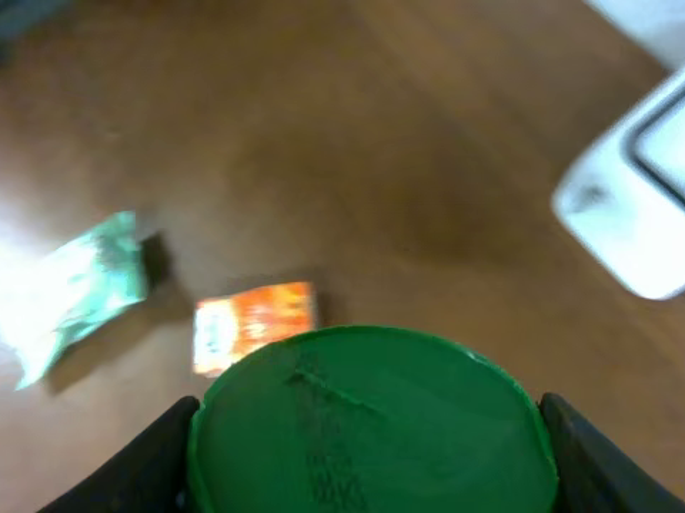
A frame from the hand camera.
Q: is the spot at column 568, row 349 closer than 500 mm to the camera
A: yes
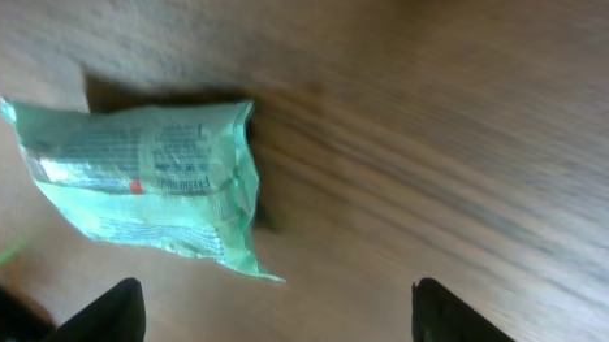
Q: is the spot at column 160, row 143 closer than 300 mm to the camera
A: yes
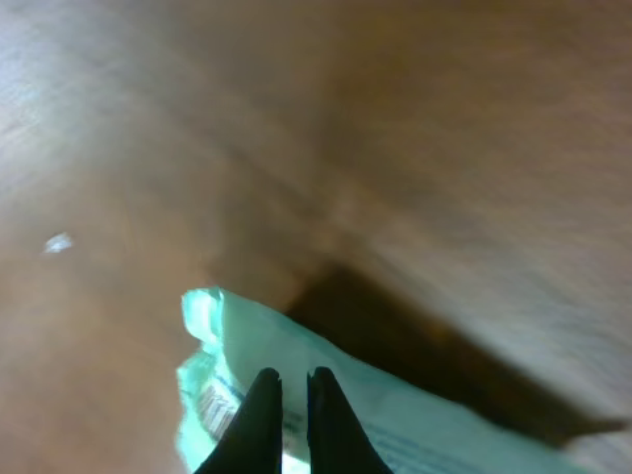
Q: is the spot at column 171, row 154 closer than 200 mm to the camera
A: yes
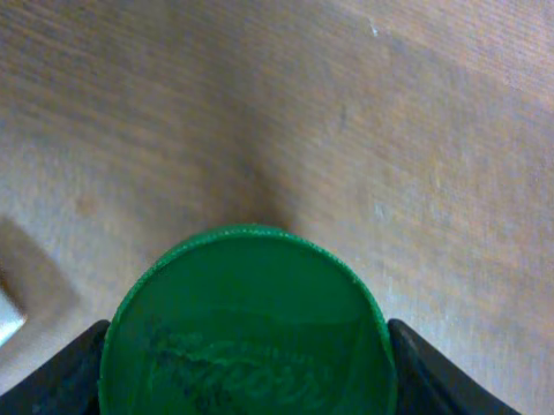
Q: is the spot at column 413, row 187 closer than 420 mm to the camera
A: yes
